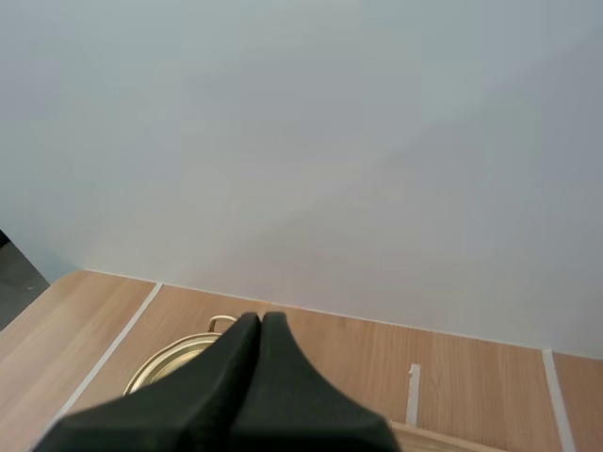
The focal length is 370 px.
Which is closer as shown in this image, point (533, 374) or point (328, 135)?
point (328, 135)

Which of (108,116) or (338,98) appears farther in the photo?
(108,116)

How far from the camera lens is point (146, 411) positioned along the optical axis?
54 millimetres

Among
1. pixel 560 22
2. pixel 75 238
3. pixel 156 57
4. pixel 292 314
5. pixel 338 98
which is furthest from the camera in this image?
pixel 75 238

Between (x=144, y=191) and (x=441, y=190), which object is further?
(x=144, y=191)

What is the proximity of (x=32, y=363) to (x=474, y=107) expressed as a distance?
0.689 metres

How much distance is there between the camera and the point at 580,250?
376 mm

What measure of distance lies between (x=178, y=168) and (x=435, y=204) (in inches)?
12.52

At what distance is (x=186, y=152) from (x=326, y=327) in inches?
12.58

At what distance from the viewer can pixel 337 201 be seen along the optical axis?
43.0 centimetres

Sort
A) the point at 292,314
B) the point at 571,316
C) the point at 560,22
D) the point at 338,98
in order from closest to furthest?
the point at 560,22, the point at 338,98, the point at 571,316, the point at 292,314

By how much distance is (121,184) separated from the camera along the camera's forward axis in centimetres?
52.3

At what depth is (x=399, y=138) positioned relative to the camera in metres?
0.358

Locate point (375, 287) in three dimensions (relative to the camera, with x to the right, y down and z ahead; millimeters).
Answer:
(99, 80, 504)

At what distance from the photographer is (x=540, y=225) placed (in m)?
0.372

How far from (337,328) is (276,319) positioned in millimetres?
458

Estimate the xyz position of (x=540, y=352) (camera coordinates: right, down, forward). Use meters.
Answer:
(0.315, 0.164, 0.482)

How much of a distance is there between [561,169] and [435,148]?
0.112 metres

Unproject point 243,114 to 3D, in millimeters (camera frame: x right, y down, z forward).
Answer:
(-65, -124, 392)

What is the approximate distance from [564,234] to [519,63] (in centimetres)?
18.7

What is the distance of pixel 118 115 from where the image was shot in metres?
0.442

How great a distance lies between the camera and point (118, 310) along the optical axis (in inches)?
24.53

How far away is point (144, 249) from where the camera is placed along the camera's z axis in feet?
2.005
